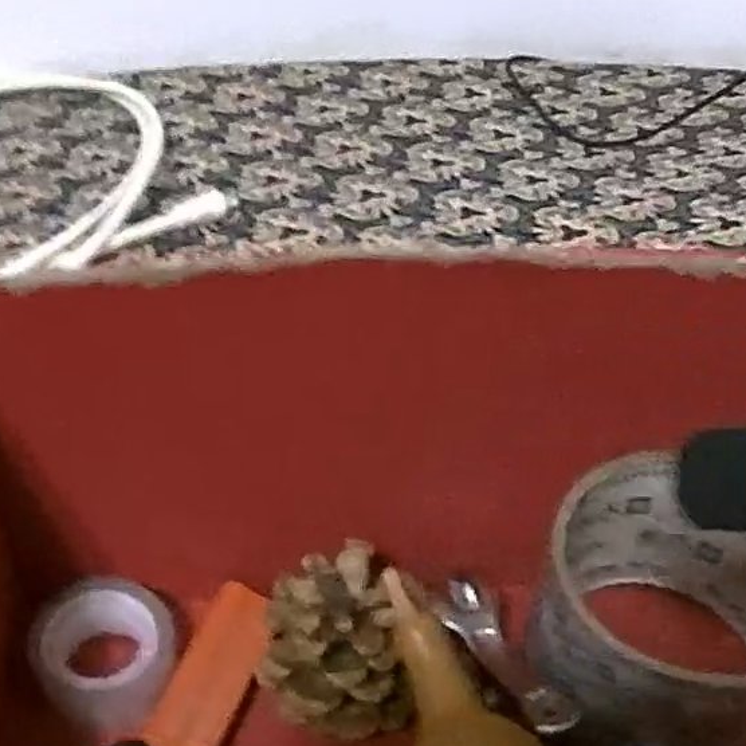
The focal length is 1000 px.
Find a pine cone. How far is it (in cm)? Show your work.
Location: (334, 639)
Endpoints: (315, 555), (345, 740)
Apparent span = sqrt((345 - 315)**2 + (740 - 555)**2) = 187 px
True span ~ 5.0 cm
Depth = focal length * true span / apparent span = 1000 * 5.0 / 187 = 26.7 cm
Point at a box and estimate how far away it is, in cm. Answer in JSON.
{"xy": [59, 485], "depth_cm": 26.1}
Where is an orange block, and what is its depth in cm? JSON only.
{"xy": [200, 686], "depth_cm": 27.4}
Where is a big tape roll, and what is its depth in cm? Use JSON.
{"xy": [676, 619], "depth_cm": 31.2}
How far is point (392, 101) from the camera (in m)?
0.545
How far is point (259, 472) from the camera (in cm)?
27.2
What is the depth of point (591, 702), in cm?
25.3
